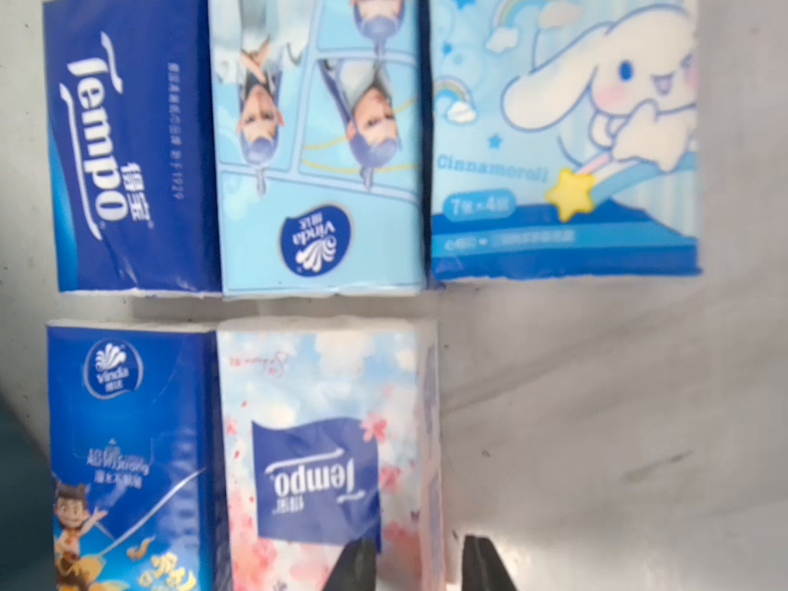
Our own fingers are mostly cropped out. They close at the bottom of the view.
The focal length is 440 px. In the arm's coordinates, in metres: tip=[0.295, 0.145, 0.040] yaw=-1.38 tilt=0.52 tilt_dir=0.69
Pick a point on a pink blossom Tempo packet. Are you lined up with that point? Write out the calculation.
Pink blossom Tempo packet: pixel (324, 463)
Where the gripper would land: (419, 561)
Offset right in the picture ≈ -0.022 m
Offset up in the picture ≈ 0.018 m
Picture right, in the arm's axes = (cos(yaw), sin(yaw)) = (cos(-1.38), sin(-1.38)) = (0.190, -0.982)
Picture up, in the arm's axes = (-sin(yaw), cos(yaw)) = (0.982, 0.190)
Move = offset right × picture right + offset up × picture up = -0.022 × (0.190, -0.982) + 0.018 × (0.982, 0.190) = (0.013, 0.025) m
Goal = tip + move = (0.295, 0.145) + (0.013, 0.025) = (0.308, 0.170) m
Distance to move = √(0.013² + 0.025²) = 0.028 m
Lined up (within 0.02 m)? 0.028 ≥ 0.02, so no
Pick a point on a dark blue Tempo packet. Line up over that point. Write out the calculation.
Dark blue Tempo packet: pixel (128, 133)
Where the gripper would land: (419, 561)
Offset right in the picture ≈ -0.071 m
Offset up in the picture ≈ 0.091 m
Picture right, in the arm's axes = (cos(yaw), sin(yaw)) = (cos(-1.38), sin(-1.38)) = (0.190, -0.982)
Picture up, in the arm's axes = (-sin(yaw), cos(yaw)) = (0.982, 0.190)
Move = offset right × picture right + offset up × picture up = -0.071 × (0.190, -0.982) + 0.091 × (0.982, 0.190) = (0.076, 0.087) m
Goal = tip + move = (0.295, 0.145) + (0.076, 0.087) = (0.371, 0.232) m
Distance to move = √(0.076² + 0.087²) = 0.116 m
Lined up to begin with (within 0.02 m)? 0.116 ≥ 0.02, so no
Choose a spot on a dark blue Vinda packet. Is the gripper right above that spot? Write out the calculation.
Dark blue Vinda packet: pixel (135, 463)
Where the gripper would land: (419, 561)
Offset right in the picture ≈ -0.077 m
Offset up in the picture ≈ 0.014 m
Picture right, in the arm's axes = (cos(yaw), sin(yaw)) = (cos(-1.38), sin(-1.38)) = (0.190, -0.982)
Picture up, in the arm's axes = (-sin(yaw), cos(yaw)) = (0.982, 0.190)
Move = offset right × picture right + offset up × picture up = -0.077 × (0.190, -0.982) + 0.014 × (0.982, 0.190) = (-0.001, 0.078) m
Goal = tip + move = (0.295, 0.145) + (-0.001, 0.078) = (0.294, 0.223) m
Distance to move = √((-0.001)² + 0.078²) = 0.078 m
Lined up (within 0.02 m)? 0.078 ≥ 0.02, so no
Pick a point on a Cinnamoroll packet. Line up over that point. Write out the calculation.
Cinnamoroll packet: pixel (561, 105)
Where the gripper would land: (419, 561)
Offset right in the picture ≈ 0.029 m
Offset up in the picture ≈ 0.087 m
Picture right, in the arm's axes = (cos(yaw), sin(yaw)) = (cos(-1.38), sin(-1.38)) = (0.190, -0.982)
Picture up, in the arm's axes = (-sin(yaw), cos(yaw)) = (0.982, 0.190)
Move = offset right × picture right + offset up × picture up = 0.029 × (0.190, -0.982) + 0.087 × (0.982, 0.190) = (0.091, -0.012) m
Goal = tip + move = (0.295, 0.145) + (0.091, -0.012) = (0.386, 0.133) m
Distance to move = √(0.091² + (-0.012)²) = 0.092 m
Lined up to begin with (within 0.02 m)? 0.092 ≥ 0.02, so no
